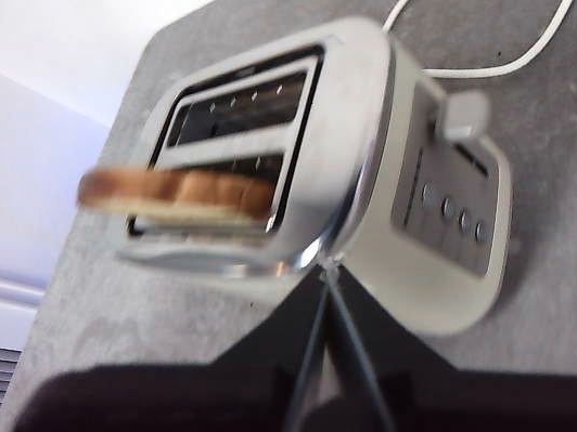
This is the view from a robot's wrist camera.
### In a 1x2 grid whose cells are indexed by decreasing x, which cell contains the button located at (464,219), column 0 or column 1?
Column 0.

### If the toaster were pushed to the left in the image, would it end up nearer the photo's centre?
Yes.

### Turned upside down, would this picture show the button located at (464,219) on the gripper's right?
No.

